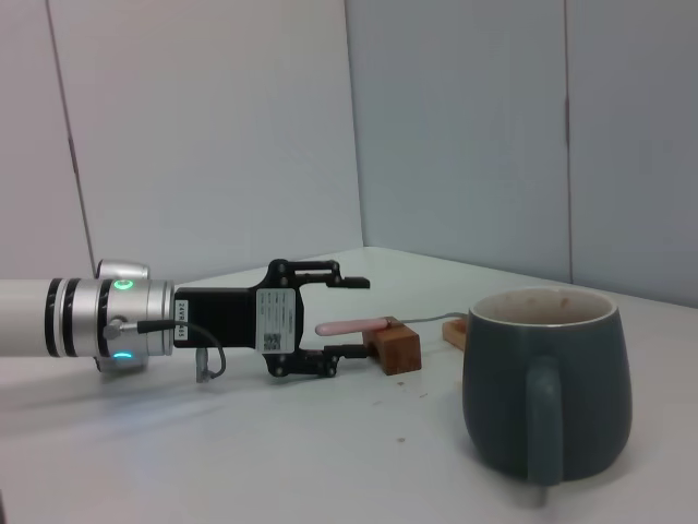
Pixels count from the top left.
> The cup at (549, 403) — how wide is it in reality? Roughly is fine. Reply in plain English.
I'd estimate 9 centimeters.
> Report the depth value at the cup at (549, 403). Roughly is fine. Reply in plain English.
That's 31 centimeters.
